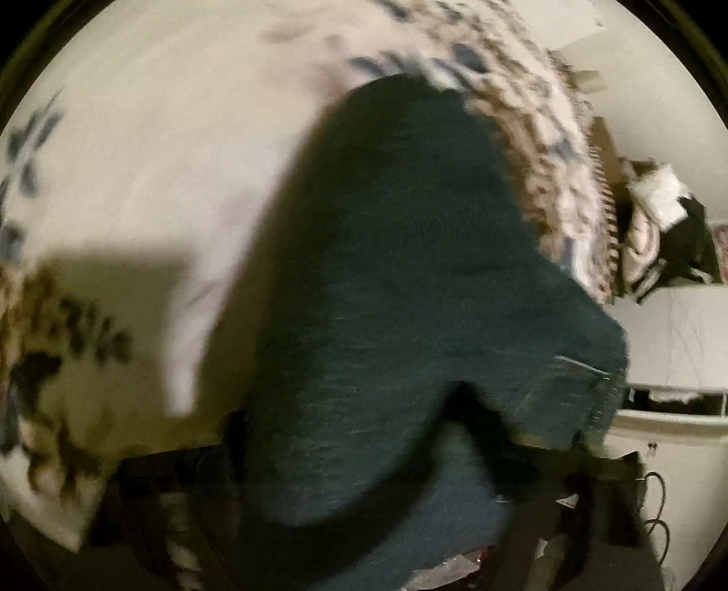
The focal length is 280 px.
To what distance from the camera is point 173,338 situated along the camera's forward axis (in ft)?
0.252

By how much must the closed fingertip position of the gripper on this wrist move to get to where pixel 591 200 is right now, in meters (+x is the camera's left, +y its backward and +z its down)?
(-0.326, -0.147, -0.188)

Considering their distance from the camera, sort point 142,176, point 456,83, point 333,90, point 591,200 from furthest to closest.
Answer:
1. point 591,200
2. point 456,83
3. point 333,90
4. point 142,176

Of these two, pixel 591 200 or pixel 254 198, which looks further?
pixel 591 200

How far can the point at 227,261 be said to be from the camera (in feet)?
0.274

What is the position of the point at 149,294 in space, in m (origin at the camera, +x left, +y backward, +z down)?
(0.070, -0.071, -0.004)

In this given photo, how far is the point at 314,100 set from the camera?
3.47 inches

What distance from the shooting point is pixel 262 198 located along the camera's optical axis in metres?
0.085

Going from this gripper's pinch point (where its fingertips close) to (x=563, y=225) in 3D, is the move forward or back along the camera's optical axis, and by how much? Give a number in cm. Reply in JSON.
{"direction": "forward", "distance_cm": 7.2}

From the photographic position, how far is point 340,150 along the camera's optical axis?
9.0 cm

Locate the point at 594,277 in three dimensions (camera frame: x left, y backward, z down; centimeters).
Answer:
(-29.8, -26.8, -3.8)

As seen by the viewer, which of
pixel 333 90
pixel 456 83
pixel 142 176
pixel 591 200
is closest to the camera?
pixel 142 176

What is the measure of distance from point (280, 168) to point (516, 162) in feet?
0.551

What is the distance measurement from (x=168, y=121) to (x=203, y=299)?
0.216ft

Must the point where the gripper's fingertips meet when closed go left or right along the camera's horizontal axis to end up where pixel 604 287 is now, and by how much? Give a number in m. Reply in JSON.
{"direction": "right", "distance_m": 0.351}

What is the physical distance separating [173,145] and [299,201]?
5.1cm

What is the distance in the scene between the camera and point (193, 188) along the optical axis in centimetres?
7.1

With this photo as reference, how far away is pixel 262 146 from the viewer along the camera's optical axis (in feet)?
0.264

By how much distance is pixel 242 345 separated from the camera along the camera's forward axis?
0.091 metres

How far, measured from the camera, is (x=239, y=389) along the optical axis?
3.58 inches

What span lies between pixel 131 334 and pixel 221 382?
3.8 centimetres

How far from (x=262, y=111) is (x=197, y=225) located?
1.89 inches

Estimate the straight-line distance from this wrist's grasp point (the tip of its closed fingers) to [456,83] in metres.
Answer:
0.192

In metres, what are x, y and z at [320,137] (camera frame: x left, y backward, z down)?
(0.017, -0.092, -0.065)

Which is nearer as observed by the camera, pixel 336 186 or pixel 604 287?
pixel 336 186

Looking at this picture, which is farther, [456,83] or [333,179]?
[456,83]

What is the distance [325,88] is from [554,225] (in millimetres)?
207
